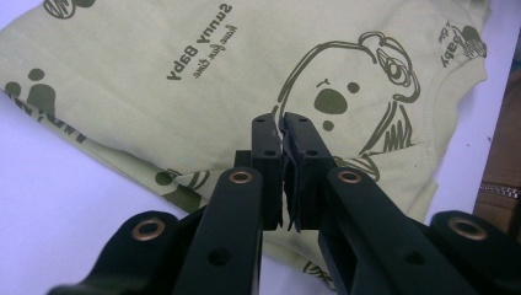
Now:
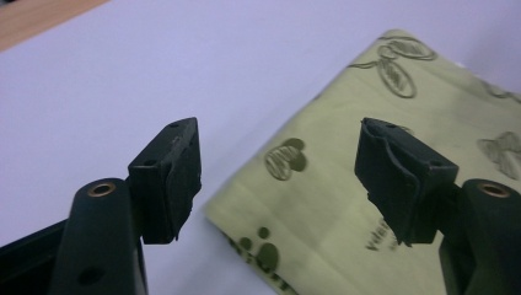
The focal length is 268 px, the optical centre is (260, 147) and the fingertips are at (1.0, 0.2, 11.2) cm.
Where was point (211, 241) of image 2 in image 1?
out of view
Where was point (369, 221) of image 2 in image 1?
[173, 52]
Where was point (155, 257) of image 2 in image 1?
out of view
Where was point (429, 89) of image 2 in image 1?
out of view
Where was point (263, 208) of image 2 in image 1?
[39, 50]
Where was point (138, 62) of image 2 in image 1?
out of view
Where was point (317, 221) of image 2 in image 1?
[109, 58]
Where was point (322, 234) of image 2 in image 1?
[115, 70]
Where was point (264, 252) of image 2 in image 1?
[37, 95]
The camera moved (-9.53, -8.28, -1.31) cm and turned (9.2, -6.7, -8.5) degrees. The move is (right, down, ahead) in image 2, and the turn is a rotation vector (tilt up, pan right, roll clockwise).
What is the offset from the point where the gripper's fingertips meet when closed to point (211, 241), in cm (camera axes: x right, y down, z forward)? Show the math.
In image 1: out of view, so can't triangulate
Depth by eye ≈ 16.8 cm
Right of the camera = (x - centre x) × depth / focal length = (211 - 260) × 16.8 / 268 = -3.1 cm
Down from the camera = (y - centre y) × depth / focal length = (241 - 147) × 16.8 / 268 = 5.9 cm
Offset = (right, down, depth) - fingertips = (-3.1, 5.9, 16.8) - (1.0, 0.2, 11.2) = (-4.1, 5.7, 5.6) cm
Would the fingertips close on that exact spot? no
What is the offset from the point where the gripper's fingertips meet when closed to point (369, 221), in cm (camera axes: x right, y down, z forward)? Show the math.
In image 1: (173, 52)
Lens distortion: small
Without the rotation = (173, 52) rotated by (-9.2, 6.7, 8.5) degrees = (220, 91)
Disparity in x = 220 - 369 = -149 px
Pixels from centre = 220 - 260 = -40 px
Depth = (focal length × move right - pixels from centre × move ahead) / disparity = (268 × (-9.53) - (-40) × (-1.31)) / (-149) = (-2554.04 - 52.4) / (-149) = -2606.44 / (-149) = 17.5 cm
Right of the camera = (x - centre x) × depth / focal length = (369 - 260) × 17.5 / 268 = 7.1 cm
Down from the camera = (y - centre y) × depth / focal length = (221 - 147) × 17.5 / 268 = 4.8 cm
Offset = (right, down, depth) - fingertips = (7.1, 4.8, 17.5) - (1.0, 0.2, 11.2) = (6.1, 4.6, 6.3) cm
Would the fingertips close on that exact spot? no
